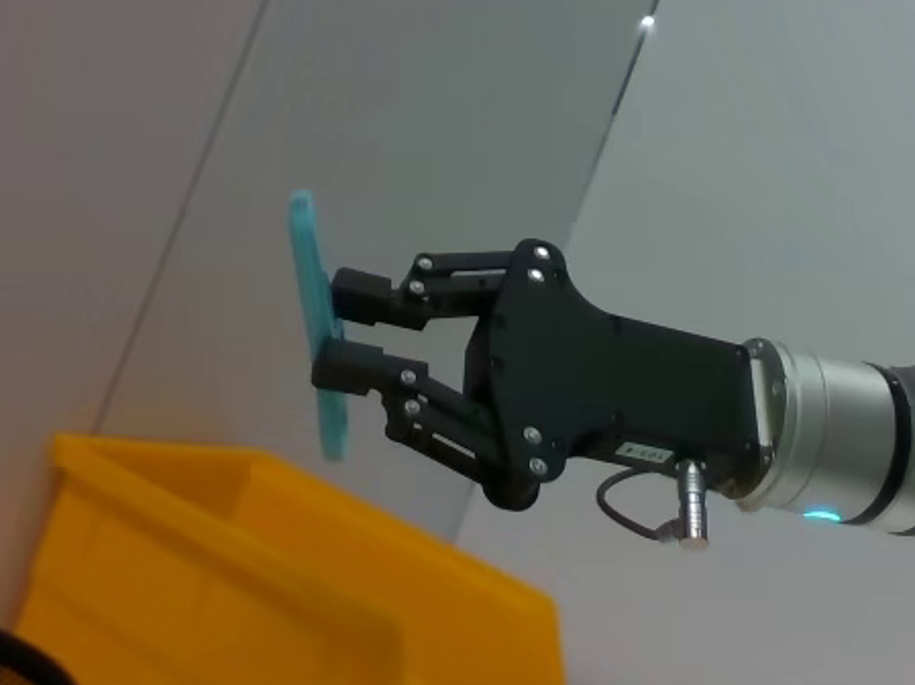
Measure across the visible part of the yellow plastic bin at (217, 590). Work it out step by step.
Physical span: about 20.5 cm
Opposite edges: (31, 582), (516, 582)
Span in the image = 516 - 31 = 485 px
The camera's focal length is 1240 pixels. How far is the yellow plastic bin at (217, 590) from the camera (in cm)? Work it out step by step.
Distance from the camera = focal length * physical span / span in the image = 1240 * 20.5 / 485 = 52.4 cm
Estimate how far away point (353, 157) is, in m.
0.654
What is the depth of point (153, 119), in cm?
52.0
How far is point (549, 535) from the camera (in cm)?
89.4
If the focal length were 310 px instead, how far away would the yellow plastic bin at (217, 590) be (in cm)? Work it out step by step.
Distance from the camera = focal length * physical span / span in the image = 310 * 20.5 / 485 = 13.1 cm
